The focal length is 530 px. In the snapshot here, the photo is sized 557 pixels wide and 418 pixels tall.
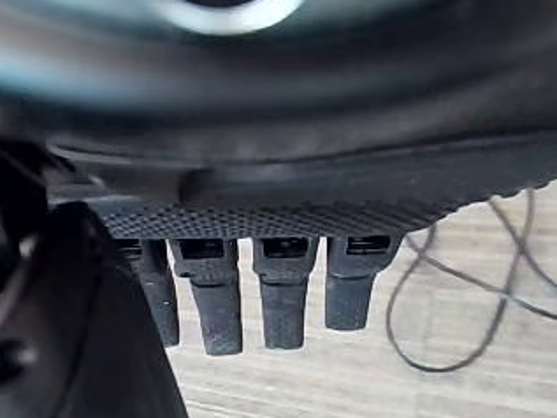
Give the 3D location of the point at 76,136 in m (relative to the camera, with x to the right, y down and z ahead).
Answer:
(-0.022, -0.008, 0.058)

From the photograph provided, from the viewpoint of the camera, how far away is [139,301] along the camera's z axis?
2.50 inches

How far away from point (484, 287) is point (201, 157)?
0.658 m

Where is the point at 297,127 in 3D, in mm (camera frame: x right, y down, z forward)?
(2, -9, 62)

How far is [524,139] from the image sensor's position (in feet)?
0.227

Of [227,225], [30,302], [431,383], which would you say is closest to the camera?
[30,302]

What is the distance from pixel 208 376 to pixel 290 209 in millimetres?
703

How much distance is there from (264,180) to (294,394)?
0.669 meters

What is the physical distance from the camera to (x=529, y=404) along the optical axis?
0.599 meters

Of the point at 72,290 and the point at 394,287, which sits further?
the point at 394,287

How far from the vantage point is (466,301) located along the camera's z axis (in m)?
0.657

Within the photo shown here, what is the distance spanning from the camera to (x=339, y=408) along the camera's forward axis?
2.172ft

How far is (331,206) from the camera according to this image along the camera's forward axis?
3.14 inches

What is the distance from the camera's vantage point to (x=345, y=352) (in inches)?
26.90

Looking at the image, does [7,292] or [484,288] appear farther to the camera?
[484,288]

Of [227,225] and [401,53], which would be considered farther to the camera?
[227,225]

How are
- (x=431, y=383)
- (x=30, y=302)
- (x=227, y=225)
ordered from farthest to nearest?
(x=431, y=383), (x=227, y=225), (x=30, y=302)

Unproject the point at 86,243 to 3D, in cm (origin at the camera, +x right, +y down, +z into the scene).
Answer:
(-2.2, 0.4, 5.9)

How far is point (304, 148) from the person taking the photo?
6.5cm

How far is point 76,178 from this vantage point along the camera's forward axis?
6.4 centimetres

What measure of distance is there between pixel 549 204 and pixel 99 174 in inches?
27.61

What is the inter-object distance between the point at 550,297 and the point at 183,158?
672 millimetres

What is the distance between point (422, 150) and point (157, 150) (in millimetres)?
32
